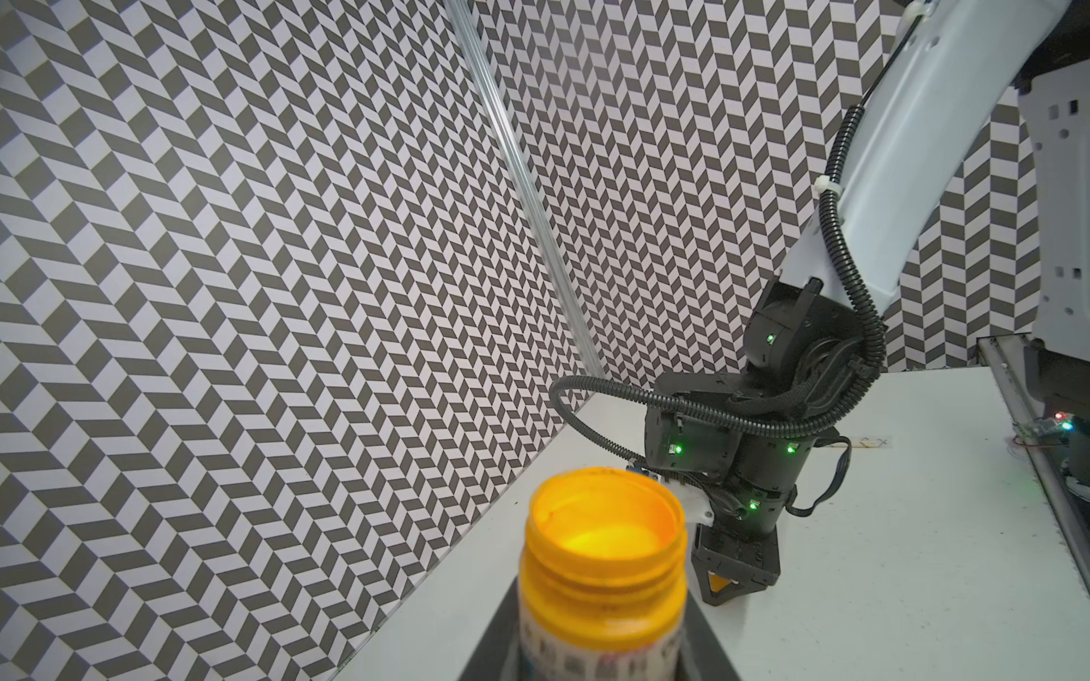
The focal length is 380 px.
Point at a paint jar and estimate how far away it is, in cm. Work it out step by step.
Location: (603, 587)
Edges: (519, 574), (684, 574)
Span in pixels = 684 - 519 = 165 px
Actual span ≈ 3.0 cm
Distance = focal length × actual span / span in pixels = 380 × 3.0 / 165 = 6.9 cm
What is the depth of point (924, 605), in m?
0.31
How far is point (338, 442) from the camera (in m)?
0.53
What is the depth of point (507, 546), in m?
0.57
